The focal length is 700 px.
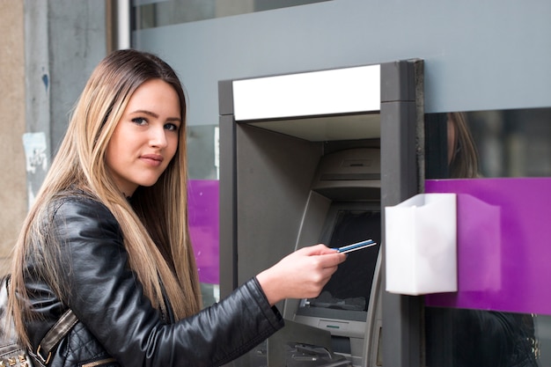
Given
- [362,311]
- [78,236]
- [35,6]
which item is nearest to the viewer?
[78,236]

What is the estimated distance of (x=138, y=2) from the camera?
3.40 metres

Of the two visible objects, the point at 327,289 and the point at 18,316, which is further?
the point at 327,289

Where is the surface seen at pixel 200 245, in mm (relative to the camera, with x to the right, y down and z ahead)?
(-328, 272, 3049)

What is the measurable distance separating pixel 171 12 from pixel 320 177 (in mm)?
1153

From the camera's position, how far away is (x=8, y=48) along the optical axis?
364 cm

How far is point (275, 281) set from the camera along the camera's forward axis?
170 centimetres

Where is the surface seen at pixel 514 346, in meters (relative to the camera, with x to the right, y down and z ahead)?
(0.70, 0.48, 2.04)

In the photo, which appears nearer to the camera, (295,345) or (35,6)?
(295,345)

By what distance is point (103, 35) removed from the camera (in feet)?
11.4

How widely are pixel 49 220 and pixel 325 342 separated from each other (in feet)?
3.71

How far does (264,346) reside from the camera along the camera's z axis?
2504mm

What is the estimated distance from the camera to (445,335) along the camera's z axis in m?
2.09

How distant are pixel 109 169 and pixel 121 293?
1.33 ft

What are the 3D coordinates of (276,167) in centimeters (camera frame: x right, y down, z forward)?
(0, -6, 252)

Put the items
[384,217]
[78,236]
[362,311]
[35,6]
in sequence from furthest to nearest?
[35,6] → [362,311] → [384,217] → [78,236]

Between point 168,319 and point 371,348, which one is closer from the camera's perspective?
point 168,319

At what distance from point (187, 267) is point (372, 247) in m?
0.70

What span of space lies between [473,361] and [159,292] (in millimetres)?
948

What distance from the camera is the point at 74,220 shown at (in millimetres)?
1705

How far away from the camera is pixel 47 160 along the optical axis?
3.59 meters

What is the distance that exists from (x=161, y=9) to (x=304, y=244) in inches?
54.1

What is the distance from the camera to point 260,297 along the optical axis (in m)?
1.68
